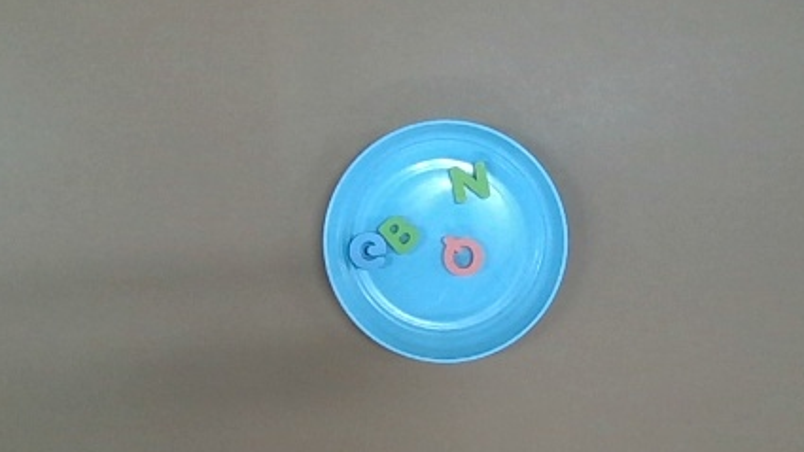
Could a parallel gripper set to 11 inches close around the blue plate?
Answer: yes
